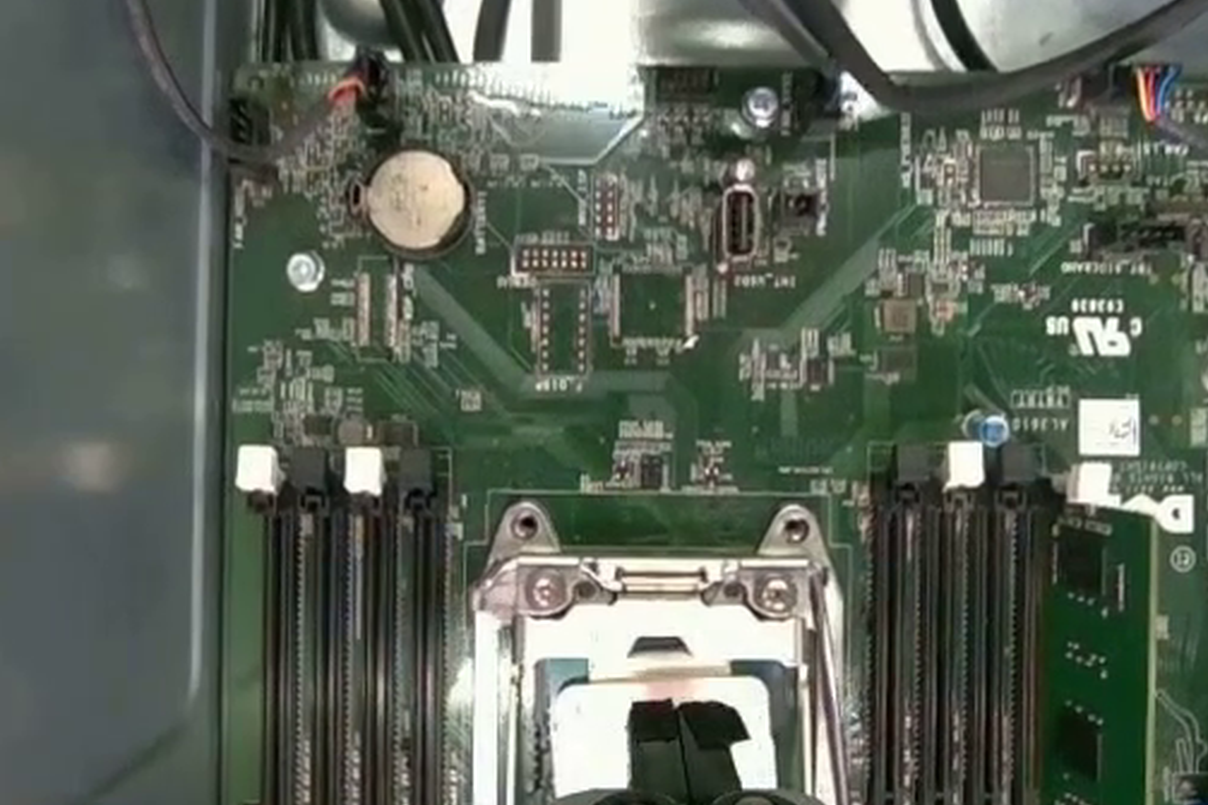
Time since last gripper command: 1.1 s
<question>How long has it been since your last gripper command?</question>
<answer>1.1 s</answer>
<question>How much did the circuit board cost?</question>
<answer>I can't tell that from the photo.</answer>
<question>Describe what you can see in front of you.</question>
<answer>I'm looking down at a green circuit board covered in small components, with a metal processor socket at the bottom centre and rows of dark memory slots on either side. Dark cables run across the top, and a smooth grey surface fills the left side. Black gripper fingers reach in from the bottom edge.</answer>
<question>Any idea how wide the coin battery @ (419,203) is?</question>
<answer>0.020 m</answer>
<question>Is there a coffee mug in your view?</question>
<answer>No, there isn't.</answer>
